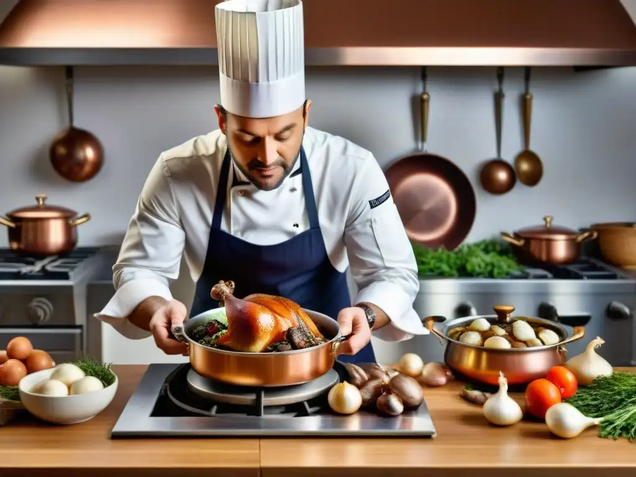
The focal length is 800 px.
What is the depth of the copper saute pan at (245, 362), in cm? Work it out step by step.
Edges: (175, 333), (340, 337)
True size ≈ 29.6 cm
Apparent size = √((340 - 175)² + (337 - 333)²) = 165 px
Distance = focal length × true size / apparent size = 800 × 29.6 / 165 = 143.5 cm
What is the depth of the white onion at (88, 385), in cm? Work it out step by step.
Edges: (69, 391), (103, 384)
True size ≈ 6.3 cm
Apparent size = √((103 - 69)² + (391 - 384)²) = 35 px
Distance = focal length × true size / apparent size = 800 × 6.3 / 35 = 144.0 cm
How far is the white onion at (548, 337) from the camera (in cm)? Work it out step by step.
Edges: (538, 336), (559, 336)
True size ≈ 4.4 cm
Apparent size = 559 - 538 = 21 px
Distance = focal length × true size / apparent size = 800 × 4.4 / 21 = 167.6 cm
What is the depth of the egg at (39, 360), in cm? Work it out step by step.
Edges: (25, 366), (52, 358)
True size ≈ 5.8 cm
Apparent size = √((52 - 25)² + (366 - 358)²) = 28 px
Distance = focal length × true size / apparent size = 800 × 5.8 / 28 = 165.7 cm
